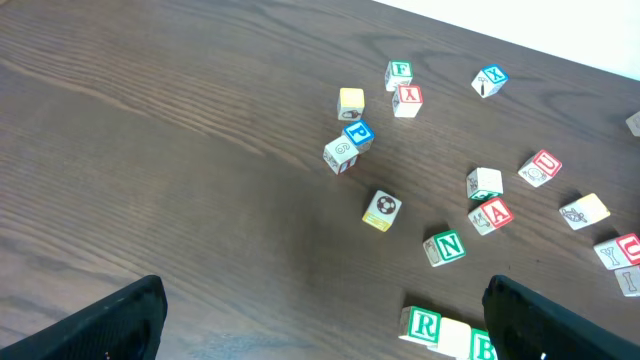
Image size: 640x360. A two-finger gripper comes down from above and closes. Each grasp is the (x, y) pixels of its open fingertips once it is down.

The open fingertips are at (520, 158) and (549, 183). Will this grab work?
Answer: Yes

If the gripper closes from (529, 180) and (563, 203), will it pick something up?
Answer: No

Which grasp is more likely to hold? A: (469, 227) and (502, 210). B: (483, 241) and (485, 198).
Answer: A

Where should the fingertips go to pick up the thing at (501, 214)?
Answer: [[459, 214], [512, 221]]

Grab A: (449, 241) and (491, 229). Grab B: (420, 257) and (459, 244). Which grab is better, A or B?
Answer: B

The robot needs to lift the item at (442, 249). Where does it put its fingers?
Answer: [[430, 227], [452, 275]]

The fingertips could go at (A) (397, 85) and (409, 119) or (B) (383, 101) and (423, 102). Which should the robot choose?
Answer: B

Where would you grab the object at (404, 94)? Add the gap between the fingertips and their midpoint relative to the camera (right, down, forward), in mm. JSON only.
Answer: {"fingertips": [[385, 104], [423, 106]], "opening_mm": 53, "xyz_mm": [114, -103, 449]}

